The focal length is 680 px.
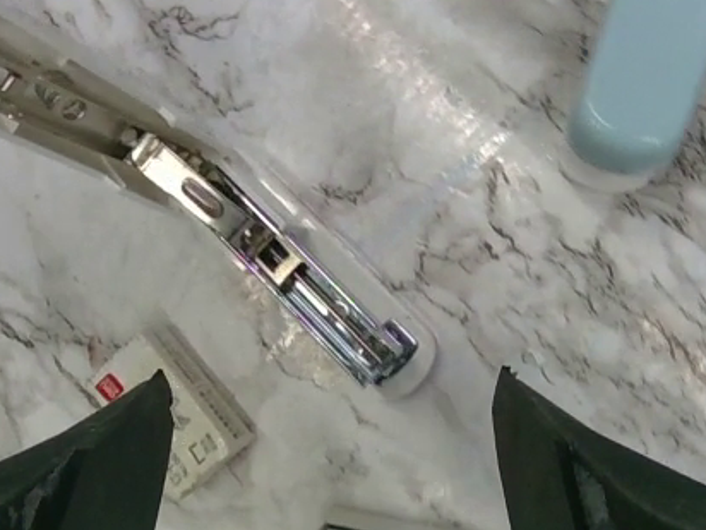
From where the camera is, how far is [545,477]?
0.106 meters

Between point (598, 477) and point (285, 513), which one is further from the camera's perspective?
point (285, 513)

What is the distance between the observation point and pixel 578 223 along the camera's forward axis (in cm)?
21.5

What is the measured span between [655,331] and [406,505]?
100mm

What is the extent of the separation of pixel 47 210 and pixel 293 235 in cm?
11.0

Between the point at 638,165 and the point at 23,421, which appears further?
the point at 23,421

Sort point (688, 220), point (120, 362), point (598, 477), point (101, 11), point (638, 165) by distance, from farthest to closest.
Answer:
point (101, 11), point (120, 362), point (688, 220), point (638, 165), point (598, 477)

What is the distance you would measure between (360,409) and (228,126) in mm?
111

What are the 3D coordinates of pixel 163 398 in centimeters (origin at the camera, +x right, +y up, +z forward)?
(-4.0, -2.8, 14.1)

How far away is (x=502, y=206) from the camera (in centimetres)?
22.1

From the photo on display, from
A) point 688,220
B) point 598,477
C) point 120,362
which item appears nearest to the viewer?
point 598,477

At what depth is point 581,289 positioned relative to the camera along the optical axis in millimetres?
214

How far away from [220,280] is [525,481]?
0.153 m

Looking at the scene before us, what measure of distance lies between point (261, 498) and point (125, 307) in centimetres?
8.7

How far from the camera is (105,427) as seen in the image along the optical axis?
0.366 ft

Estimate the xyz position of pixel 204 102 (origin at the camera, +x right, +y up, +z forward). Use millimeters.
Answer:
(-54, 59, 248)

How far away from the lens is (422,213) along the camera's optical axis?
8.94 inches

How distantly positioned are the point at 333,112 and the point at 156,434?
0.449ft

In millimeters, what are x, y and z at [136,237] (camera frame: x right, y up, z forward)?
(-81, 10, 254)

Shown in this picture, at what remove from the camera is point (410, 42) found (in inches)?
9.04

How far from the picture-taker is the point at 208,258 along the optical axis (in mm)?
246

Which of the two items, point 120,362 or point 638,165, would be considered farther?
point 120,362

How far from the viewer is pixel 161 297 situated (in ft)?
0.821
